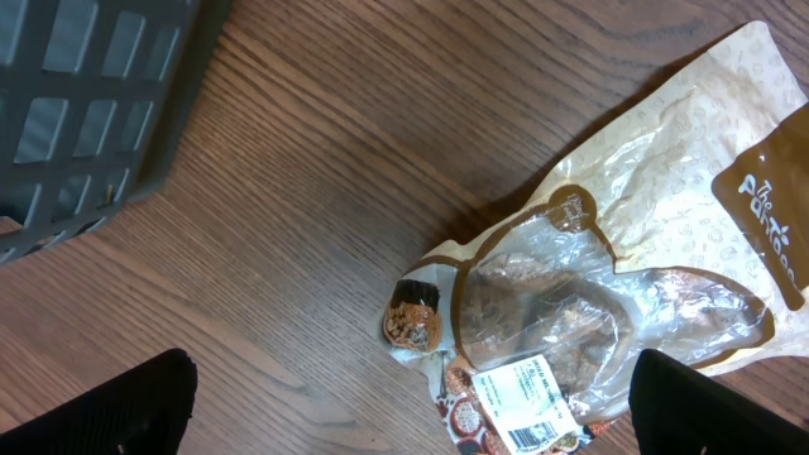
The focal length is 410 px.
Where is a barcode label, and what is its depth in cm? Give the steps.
Location: (525, 405)
Endpoints: (490, 421), (558, 387)
Size in the image = √((558 − 490)² + (421 − 387)²) = 76 px
True size ≈ 4.0 cm
Depth = focal length × true size / size in the image = 410 × 4.0 / 76 = 21.6 cm
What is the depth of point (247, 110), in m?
0.23
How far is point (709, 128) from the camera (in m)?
0.17
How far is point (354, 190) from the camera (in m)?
0.23
